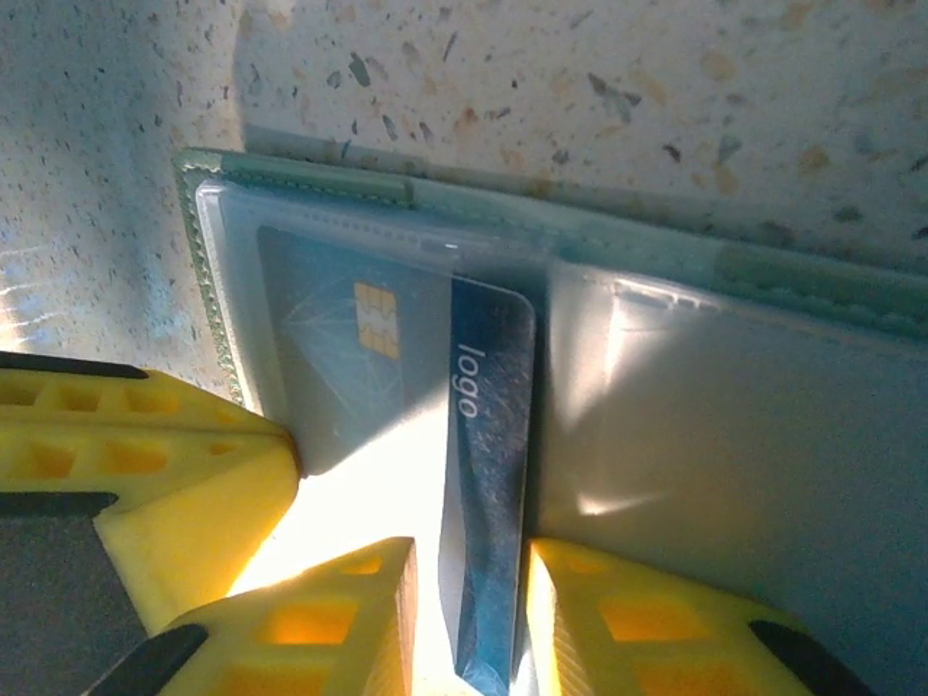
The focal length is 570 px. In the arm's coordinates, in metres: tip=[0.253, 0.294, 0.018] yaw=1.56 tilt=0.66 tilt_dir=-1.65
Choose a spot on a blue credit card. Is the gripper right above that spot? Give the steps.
Blue credit card: at (490, 479)
Going straight down, the gripper lands at: (480, 558)
Gap right in the image ≈ 0.002 m
Gap up in the image ≈ 0.017 m
Image right, in the arm's axes = (cos(yaw), sin(yaw)) = (cos(1.56), sin(1.56)) = (0.011, 1.000)
Image up, in the arm's axes = (-sin(yaw), cos(yaw)) = (-1.000, 0.011)
Move = gap right × image right + gap up × image up = 0.002 × (0.011, 1.000) + 0.017 × (-1.000, 0.011) = (-0.017, 0.002) m
Target = tip + move = (0.253, 0.294) + (-0.017, 0.002) = (0.236, 0.296) m
Length of the move = √((-0.017)² + 0.002²) = 0.017 m
Lined up (within 0.02 m)? 0.017 < 0.02, so yes
